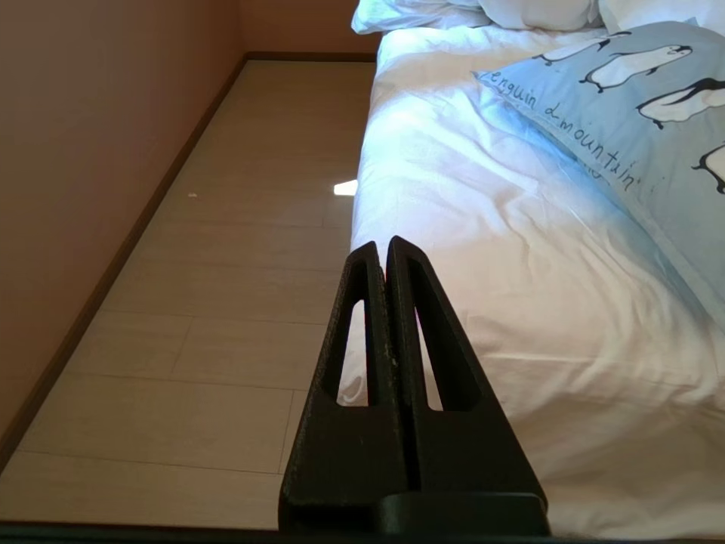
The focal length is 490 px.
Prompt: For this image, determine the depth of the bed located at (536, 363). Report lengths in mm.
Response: about 511 mm

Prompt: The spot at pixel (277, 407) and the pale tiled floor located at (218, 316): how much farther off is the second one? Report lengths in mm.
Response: about 190 mm

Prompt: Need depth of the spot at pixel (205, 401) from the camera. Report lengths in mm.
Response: about 1089 mm

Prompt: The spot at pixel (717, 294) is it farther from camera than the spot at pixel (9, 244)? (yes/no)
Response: no

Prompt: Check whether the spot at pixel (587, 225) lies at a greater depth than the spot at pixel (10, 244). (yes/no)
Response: no

